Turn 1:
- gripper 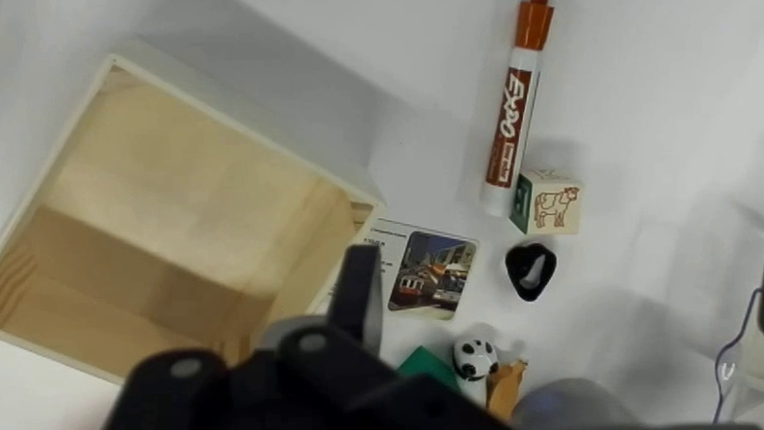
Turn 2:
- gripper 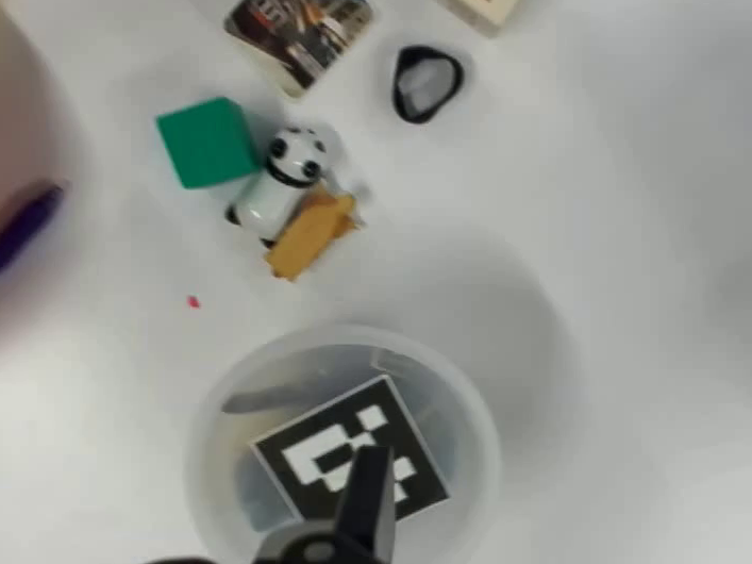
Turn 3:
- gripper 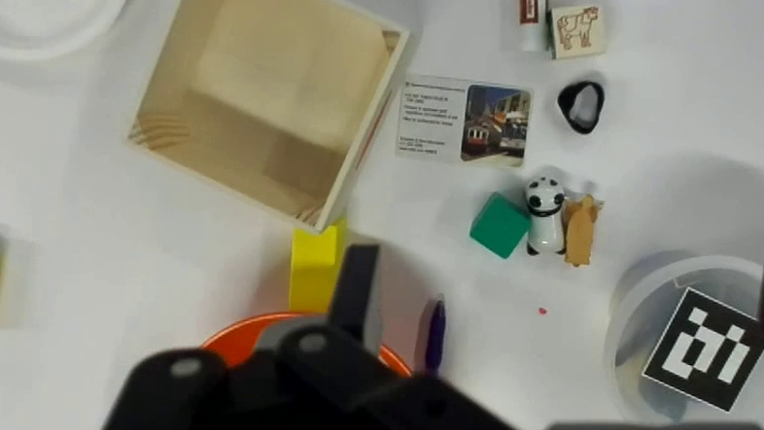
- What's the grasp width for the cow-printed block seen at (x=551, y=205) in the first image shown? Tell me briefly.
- Just about 36 millimetres.
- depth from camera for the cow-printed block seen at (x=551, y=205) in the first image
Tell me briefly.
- 386 millimetres from the camera.
